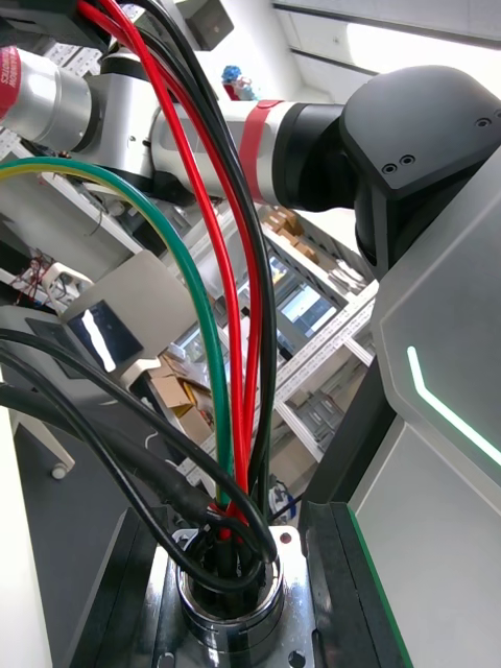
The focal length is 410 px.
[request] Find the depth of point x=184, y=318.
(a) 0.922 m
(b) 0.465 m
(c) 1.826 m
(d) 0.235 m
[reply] c
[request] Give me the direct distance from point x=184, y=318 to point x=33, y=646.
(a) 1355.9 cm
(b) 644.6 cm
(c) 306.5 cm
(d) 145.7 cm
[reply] d
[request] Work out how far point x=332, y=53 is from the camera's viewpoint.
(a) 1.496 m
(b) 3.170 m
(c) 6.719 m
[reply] b
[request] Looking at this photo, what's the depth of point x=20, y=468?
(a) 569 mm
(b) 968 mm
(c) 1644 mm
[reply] c
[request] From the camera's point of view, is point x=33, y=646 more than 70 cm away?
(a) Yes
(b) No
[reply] b
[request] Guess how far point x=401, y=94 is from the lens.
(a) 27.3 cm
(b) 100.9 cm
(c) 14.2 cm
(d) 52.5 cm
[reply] a
